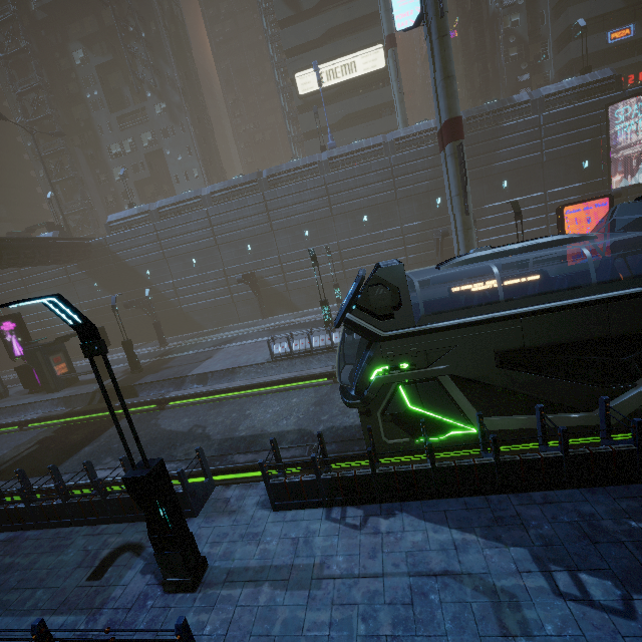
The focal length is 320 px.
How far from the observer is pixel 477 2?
34.7 m

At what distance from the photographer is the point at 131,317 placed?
35.8 meters

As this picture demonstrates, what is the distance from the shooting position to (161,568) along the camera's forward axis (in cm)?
585

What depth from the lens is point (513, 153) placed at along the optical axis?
26.8 m

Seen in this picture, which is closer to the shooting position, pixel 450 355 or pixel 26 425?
pixel 450 355

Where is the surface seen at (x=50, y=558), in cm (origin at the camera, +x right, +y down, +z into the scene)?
(-628, 551, 746)

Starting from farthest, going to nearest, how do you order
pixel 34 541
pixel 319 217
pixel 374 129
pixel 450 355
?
pixel 374 129
pixel 319 217
pixel 34 541
pixel 450 355

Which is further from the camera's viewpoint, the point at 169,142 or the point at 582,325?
the point at 169,142

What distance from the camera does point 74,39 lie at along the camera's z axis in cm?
4306

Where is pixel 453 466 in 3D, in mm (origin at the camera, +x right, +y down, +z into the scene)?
(2653, 2913, 6406)

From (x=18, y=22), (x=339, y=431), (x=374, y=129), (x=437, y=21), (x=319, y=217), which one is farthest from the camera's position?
(x=18, y=22)

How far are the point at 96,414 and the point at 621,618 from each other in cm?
2270

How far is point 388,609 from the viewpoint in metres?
4.86

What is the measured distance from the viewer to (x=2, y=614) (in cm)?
630

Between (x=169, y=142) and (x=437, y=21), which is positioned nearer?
(x=437, y=21)

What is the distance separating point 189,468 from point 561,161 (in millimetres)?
34261

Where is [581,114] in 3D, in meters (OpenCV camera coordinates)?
(20.74, -16.43, 25.58)

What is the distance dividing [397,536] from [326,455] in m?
2.30

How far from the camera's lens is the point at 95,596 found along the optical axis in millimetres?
6219

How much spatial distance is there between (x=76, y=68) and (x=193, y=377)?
5183cm

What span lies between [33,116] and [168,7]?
24.4 m

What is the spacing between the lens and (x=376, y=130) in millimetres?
38125

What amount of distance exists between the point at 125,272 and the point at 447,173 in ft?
108
